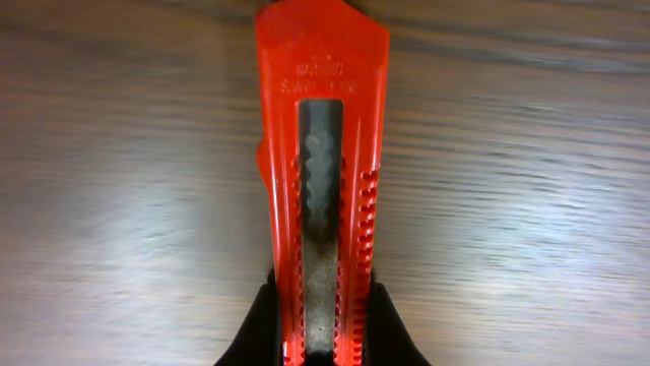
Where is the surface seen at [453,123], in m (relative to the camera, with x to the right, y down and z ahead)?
(0.029, -0.014, 0.075)

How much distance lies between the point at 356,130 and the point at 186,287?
0.234ft

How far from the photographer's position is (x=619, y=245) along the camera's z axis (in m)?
0.091

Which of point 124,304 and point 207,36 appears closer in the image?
point 207,36

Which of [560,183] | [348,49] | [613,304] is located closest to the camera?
[348,49]

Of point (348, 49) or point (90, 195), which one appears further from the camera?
point (90, 195)

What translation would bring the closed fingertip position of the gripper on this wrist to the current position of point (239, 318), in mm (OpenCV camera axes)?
(-27, 9, 10)

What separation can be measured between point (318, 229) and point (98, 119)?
0.057 m

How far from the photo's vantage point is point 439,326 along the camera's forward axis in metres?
0.107

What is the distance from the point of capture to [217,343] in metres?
0.111

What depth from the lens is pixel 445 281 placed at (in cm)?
9.8

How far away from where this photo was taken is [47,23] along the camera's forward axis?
65 millimetres

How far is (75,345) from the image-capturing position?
0.367 ft

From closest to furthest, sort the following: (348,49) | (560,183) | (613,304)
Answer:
1. (348,49)
2. (560,183)
3. (613,304)

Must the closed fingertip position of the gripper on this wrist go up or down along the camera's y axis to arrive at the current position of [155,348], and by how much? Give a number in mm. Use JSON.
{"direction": "down", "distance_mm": 23}

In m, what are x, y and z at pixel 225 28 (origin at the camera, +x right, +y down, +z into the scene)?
(-0.020, -0.031, 0.066)

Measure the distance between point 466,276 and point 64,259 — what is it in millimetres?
117

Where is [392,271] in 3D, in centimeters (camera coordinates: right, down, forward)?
(1.9, 2.6, 9.6)

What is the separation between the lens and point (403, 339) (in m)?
0.063

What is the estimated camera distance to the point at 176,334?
0.359ft

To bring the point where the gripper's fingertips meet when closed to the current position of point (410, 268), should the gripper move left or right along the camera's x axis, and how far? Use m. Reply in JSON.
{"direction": "right", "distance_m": 0.026}

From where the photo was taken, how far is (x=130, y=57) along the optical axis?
0.224 ft

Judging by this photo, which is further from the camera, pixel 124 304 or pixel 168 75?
pixel 124 304

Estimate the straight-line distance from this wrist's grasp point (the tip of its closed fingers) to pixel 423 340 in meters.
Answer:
0.041

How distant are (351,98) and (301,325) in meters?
0.062

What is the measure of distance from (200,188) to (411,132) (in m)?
0.053

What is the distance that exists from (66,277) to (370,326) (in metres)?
0.091
